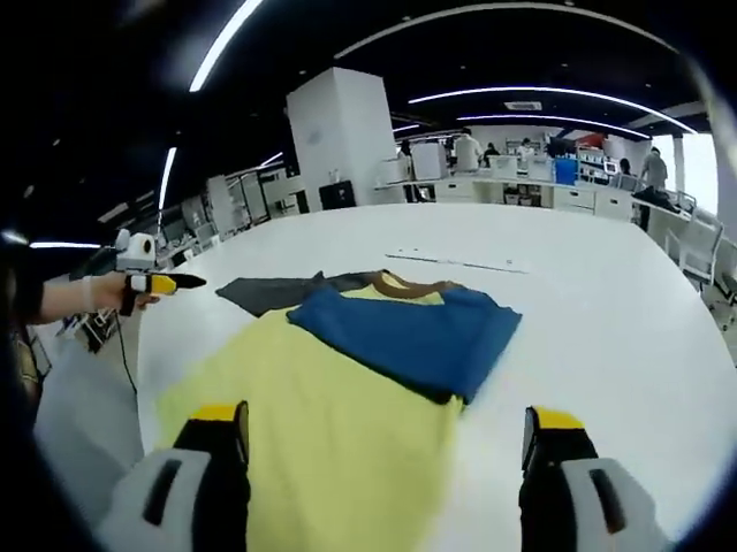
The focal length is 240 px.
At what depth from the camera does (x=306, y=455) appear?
157 mm

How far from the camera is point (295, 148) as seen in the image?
9.139ft

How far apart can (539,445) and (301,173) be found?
3556mm

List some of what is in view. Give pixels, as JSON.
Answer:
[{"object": "white counter", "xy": [599, 299]}]

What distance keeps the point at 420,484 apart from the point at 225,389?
24.2 cm

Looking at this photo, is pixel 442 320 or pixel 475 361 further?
pixel 442 320

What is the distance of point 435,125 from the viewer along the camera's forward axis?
16.742 ft

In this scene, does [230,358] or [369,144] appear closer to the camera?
[230,358]

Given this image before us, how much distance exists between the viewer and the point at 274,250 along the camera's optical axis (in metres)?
0.777

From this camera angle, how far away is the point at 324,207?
2760mm

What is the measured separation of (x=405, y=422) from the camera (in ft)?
0.576

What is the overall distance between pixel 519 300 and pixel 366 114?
314.3cm

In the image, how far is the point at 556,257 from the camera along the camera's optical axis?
1.268ft

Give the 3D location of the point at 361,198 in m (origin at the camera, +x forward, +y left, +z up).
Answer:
(2.686, 0.259, 1.107)

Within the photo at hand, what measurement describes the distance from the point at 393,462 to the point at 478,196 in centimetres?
245.4

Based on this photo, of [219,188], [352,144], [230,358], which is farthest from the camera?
[219,188]

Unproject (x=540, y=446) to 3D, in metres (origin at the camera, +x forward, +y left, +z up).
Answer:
(0.061, -0.057, -0.056)

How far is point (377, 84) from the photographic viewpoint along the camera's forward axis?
95.28 inches
